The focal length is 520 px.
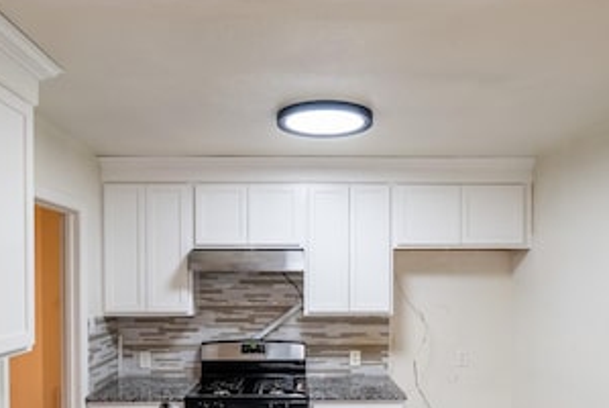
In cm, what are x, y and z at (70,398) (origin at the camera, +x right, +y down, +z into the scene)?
(-139, 116, 292)

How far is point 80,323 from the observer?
9.86ft

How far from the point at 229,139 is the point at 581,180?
78.9 inches

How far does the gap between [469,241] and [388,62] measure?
74.1 inches

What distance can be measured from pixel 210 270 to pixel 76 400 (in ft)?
3.70

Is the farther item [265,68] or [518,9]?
[265,68]

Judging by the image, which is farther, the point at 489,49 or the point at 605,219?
the point at 605,219

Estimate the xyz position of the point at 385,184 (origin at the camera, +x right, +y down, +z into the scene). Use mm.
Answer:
(542, -102, 3511)

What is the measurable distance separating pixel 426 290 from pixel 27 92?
9.47ft

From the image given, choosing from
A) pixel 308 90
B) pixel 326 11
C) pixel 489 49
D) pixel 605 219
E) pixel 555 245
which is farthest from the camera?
pixel 555 245

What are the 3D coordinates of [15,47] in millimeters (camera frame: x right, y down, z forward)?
(-894, -465, 1686)

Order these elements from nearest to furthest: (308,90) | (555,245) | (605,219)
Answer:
(308,90), (605,219), (555,245)

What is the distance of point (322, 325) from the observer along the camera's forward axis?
3.67 m

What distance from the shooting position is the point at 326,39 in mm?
1776

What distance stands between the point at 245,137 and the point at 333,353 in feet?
5.51

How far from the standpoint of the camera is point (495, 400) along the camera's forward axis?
3692mm

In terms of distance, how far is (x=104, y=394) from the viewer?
3.10 m

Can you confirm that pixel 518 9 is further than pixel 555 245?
No

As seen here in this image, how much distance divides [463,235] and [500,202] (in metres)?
0.33

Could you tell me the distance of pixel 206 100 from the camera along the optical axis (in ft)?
7.73

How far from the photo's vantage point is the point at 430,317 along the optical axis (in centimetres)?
376

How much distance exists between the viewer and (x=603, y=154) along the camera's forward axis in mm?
2799

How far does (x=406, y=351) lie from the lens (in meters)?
3.72
